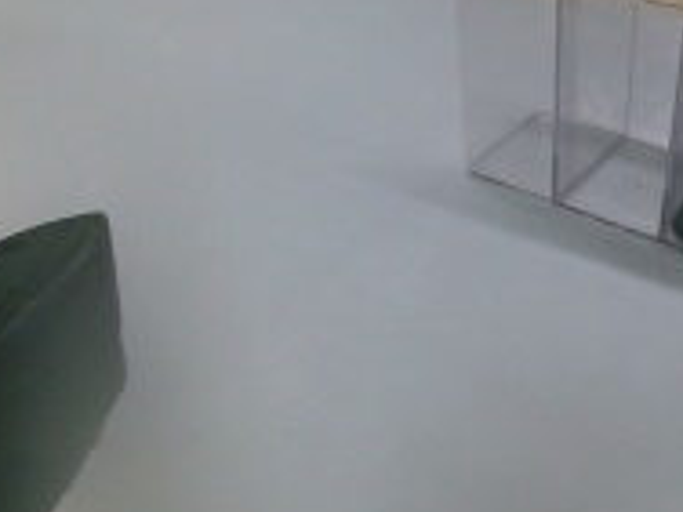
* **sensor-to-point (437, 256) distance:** 11 in.
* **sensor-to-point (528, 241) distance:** 11 in.
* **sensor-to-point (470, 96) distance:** 11 in.
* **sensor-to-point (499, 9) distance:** 10 in.
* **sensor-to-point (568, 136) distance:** 10 in.
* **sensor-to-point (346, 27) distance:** 17 in.
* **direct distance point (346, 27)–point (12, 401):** 15 in.
